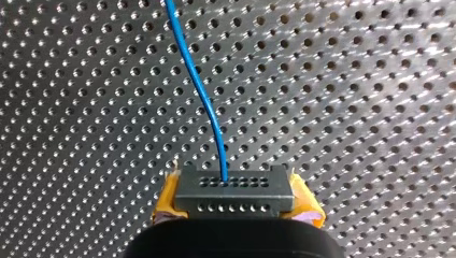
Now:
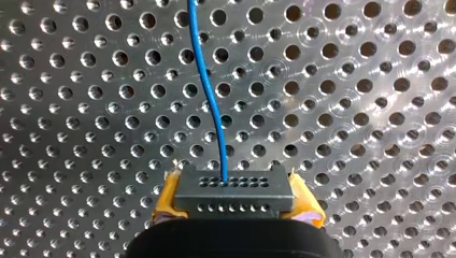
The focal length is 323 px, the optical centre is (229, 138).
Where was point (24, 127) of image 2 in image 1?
[95, 195]
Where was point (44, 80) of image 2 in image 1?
[109, 172]
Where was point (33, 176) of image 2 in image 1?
[98, 222]
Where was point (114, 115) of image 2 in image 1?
[147, 192]
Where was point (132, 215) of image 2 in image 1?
hidden
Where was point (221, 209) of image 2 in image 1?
moved
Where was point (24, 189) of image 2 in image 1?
[92, 229]
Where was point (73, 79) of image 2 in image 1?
[125, 172]
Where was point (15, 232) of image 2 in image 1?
[84, 253]
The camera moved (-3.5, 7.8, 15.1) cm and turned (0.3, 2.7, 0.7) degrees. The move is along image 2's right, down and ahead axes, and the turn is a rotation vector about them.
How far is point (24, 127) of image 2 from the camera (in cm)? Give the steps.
Match in image 1: (95, 195)
Lens distortion: small
Corrected for the turn = (95, 195) rotated by (-0.3, -2.7, -0.7) degrees = (77, 200)
Parallax in y = 200 - 127 = 73 px
Pixels from centre = 200 - 138 = 62 px
Depth = (focal length * move down - pixels from centre * move ahead) / parallax = (323 * 7.8 - 62 * 15.1) / 73 = (2519.4 - 936.2) / 73 = 1583.2 / 73 = 21.7 cm
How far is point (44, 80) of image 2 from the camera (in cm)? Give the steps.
Match in image 1: (109, 172)
Lens distortion: small
Corrected for the turn = (109, 172) rotated by (-0.3, -2.7, -0.7) degrees = (92, 176)
Parallax in y = 176 - 80 = 96 px
Pixels from centre = 176 - 138 = 38 px
Depth = (focal length * move down - pixels from centre * move ahead) / parallax = (323 * 7.8 - 38 * 15.1) / 96 = (2519.4 - 573.8) / 96 = 1945.6 / 96 = 20.3 cm
